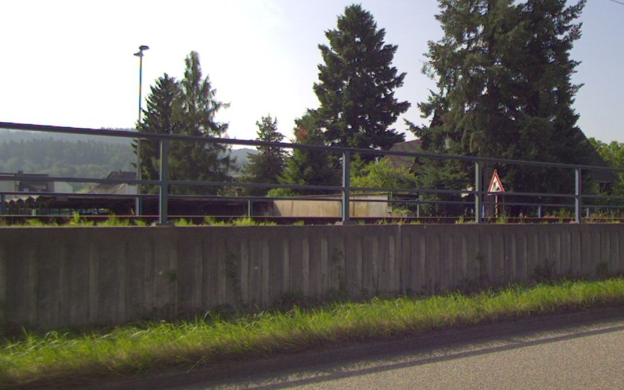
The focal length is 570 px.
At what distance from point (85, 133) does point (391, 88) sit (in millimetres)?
67313

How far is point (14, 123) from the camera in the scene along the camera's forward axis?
19.6 ft

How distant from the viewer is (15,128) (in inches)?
239

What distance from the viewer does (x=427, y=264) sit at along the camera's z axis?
8095 mm

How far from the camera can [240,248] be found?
686cm

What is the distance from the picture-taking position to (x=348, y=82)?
65.5 metres

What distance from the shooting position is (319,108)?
6730cm

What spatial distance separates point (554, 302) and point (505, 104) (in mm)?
29891

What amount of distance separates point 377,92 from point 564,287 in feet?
213

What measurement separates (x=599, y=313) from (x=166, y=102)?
254ft

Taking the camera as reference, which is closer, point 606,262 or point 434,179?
point 606,262

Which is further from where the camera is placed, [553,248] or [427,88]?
[427,88]

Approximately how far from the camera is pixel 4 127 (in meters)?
6.02

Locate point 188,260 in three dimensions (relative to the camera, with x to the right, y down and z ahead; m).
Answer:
(-1.36, 0.71, 6.57)

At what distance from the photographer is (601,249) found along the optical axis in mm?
9901

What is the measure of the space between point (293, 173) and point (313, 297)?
4034 cm

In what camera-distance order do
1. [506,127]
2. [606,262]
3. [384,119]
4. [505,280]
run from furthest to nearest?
1. [384,119]
2. [506,127]
3. [606,262]
4. [505,280]

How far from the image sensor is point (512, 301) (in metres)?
7.21

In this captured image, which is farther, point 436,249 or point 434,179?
point 434,179

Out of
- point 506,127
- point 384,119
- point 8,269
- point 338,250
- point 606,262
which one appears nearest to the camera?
point 8,269

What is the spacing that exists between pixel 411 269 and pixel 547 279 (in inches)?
102

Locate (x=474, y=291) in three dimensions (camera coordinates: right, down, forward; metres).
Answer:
(2.36, 1.34, 8.10)

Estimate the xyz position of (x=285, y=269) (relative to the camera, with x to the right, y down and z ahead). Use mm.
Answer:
(-312, 887, 7175)
